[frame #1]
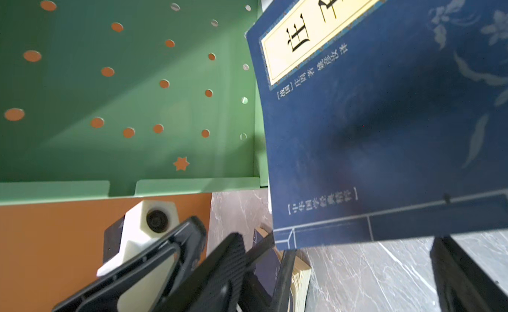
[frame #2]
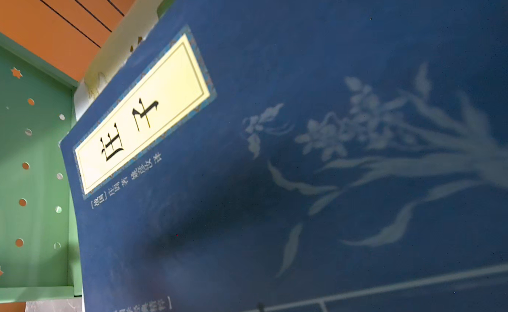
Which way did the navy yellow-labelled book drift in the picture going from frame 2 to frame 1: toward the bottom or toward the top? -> toward the top
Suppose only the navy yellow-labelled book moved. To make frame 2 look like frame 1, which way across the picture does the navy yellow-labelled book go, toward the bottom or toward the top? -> toward the top
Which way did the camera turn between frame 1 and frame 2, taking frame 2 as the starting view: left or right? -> left
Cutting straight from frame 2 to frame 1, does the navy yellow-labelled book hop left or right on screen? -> right
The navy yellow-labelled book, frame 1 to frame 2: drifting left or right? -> left
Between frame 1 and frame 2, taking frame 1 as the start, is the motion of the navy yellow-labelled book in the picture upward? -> no
